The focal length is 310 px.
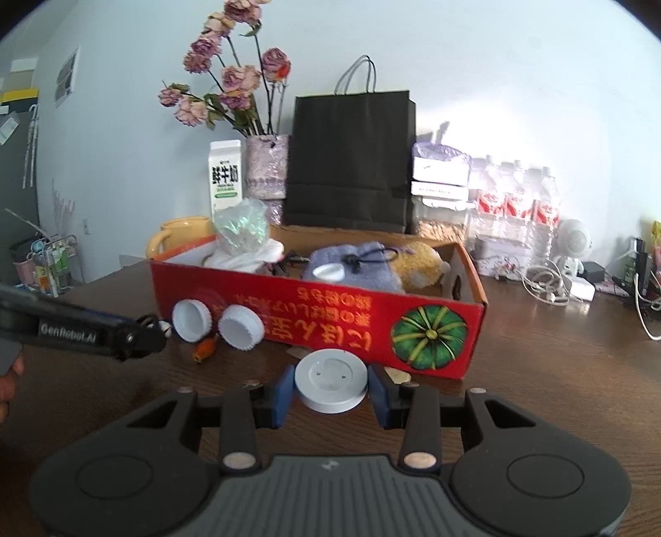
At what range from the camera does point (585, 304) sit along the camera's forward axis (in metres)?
0.398

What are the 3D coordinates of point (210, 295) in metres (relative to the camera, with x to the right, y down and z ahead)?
(-0.115, -0.003, 0.276)

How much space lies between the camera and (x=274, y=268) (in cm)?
33.5

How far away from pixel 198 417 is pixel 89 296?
0.447m

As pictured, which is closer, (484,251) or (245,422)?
(245,422)

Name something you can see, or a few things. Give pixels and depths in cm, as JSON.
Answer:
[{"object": "round white plastic disc", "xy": [330, 379], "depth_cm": 14.1}]

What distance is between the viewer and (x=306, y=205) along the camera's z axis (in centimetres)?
62.5

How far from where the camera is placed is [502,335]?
308mm

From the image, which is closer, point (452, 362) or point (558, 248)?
point (452, 362)

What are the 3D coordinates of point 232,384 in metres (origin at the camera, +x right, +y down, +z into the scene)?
(-0.078, 0.068, 0.226)

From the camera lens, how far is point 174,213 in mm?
935

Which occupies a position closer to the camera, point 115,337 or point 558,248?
point 115,337

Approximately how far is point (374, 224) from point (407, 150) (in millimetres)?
157

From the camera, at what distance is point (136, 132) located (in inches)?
34.90

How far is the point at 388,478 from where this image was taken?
51mm

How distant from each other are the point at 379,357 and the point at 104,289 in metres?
0.434

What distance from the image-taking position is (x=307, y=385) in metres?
0.138

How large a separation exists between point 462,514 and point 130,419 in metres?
0.080
